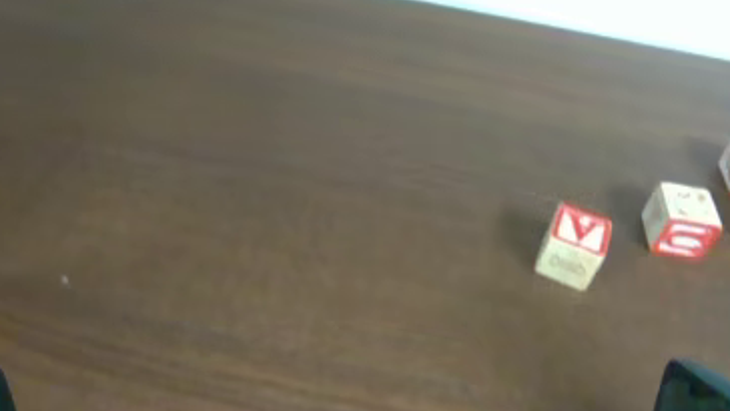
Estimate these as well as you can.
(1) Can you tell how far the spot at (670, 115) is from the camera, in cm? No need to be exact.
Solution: Approx. 52 cm.
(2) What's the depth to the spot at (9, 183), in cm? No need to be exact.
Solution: Approx. 38 cm.
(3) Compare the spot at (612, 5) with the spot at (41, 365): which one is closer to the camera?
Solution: The spot at (41, 365).
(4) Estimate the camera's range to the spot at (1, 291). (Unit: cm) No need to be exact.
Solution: Approx. 32 cm.
